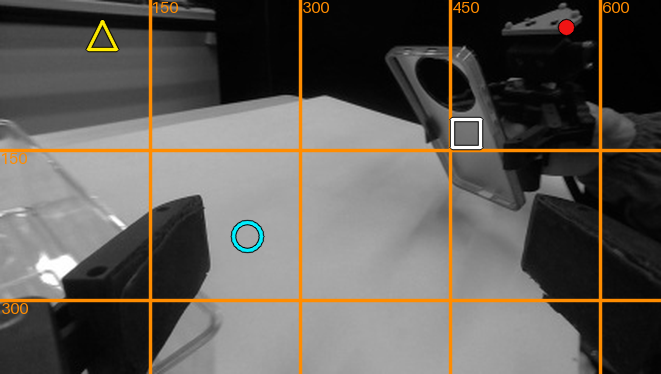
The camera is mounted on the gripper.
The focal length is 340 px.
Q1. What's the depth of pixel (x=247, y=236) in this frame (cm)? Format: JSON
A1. {"estimate_cm": 27.9}

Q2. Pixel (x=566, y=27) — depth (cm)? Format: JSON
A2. {"estimate_cm": 26.6}

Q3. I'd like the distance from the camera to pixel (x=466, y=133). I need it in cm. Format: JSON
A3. {"estimate_cm": 27.1}

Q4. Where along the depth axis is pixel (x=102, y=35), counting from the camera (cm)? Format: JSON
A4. {"estimate_cm": 135.3}

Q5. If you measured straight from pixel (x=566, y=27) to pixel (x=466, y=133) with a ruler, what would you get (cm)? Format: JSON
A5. {"estimate_cm": 11.4}

